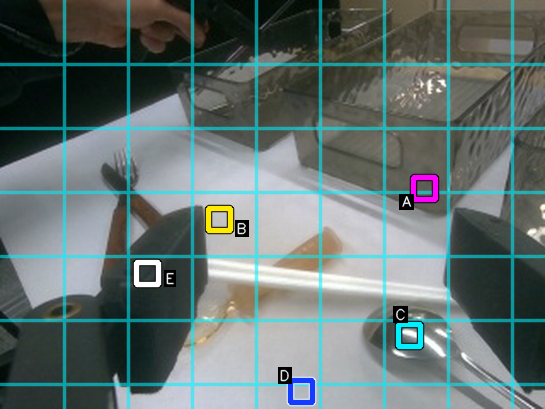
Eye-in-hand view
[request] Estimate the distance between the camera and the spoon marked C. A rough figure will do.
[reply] 19 cm
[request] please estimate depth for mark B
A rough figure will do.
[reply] 32 cm
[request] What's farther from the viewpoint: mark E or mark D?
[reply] Mark D
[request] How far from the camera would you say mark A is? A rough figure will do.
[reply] 26 cm
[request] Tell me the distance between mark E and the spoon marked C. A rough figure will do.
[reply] 17 cm
